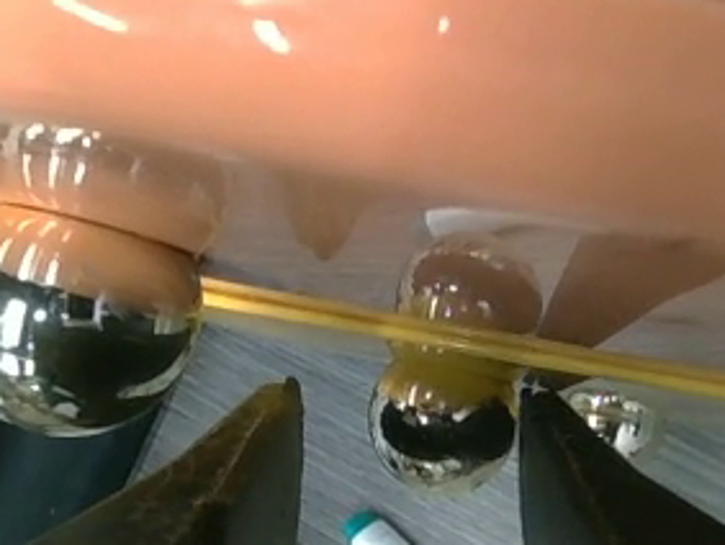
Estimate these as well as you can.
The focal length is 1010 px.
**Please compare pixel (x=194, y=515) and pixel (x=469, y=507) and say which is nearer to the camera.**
Pixel (x=194, y=515).

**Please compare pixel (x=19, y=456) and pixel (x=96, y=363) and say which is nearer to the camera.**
Pixel (x=96, y=363).

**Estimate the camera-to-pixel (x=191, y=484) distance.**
104 millimeters.

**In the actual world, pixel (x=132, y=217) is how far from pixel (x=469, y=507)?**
226 millimeters.

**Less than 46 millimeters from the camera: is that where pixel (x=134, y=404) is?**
No.

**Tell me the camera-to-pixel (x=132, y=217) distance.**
87 millimeters.

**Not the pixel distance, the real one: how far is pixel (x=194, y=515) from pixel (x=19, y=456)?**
317 millimeters.

